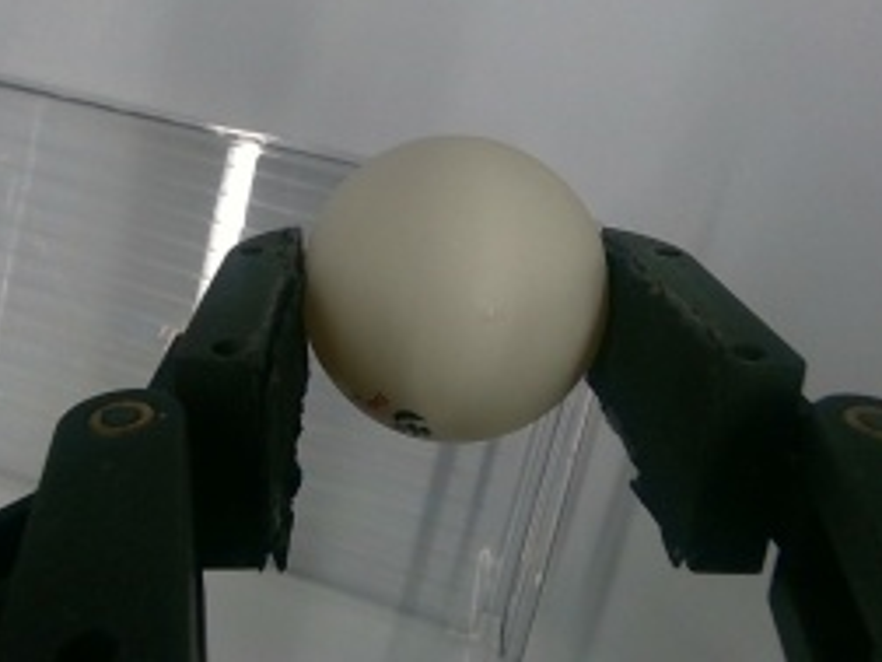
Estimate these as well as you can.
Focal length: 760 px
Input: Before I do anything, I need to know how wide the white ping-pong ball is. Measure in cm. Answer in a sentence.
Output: Side to side, the width of the white ping-pong ball is about 3.3 cm.
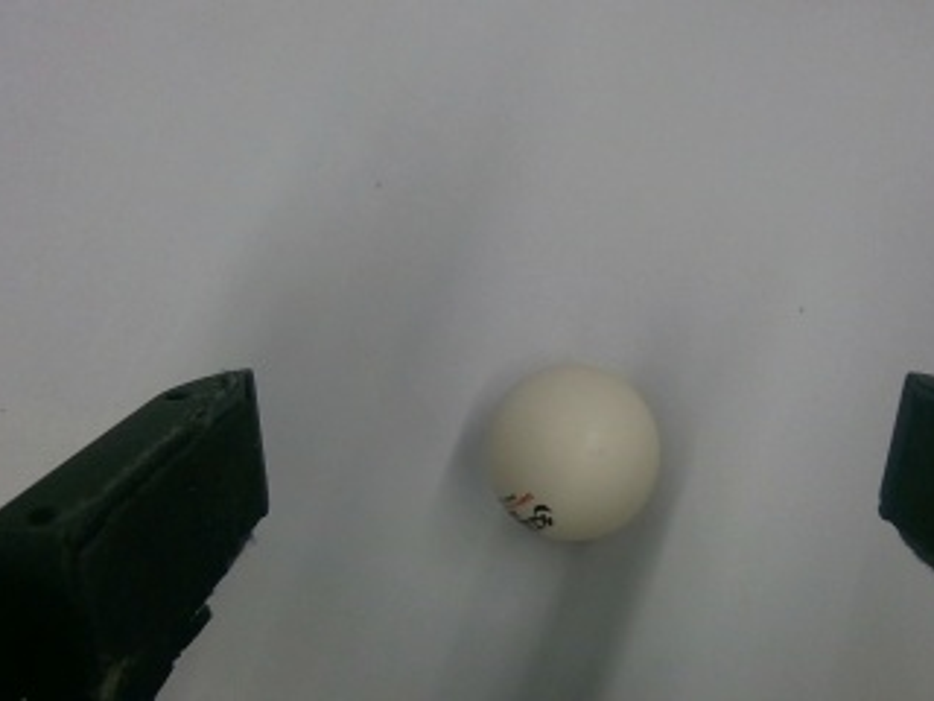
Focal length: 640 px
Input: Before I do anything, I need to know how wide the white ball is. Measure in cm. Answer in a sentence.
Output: Side to side, the width of the white ball is about 3.8 cm.
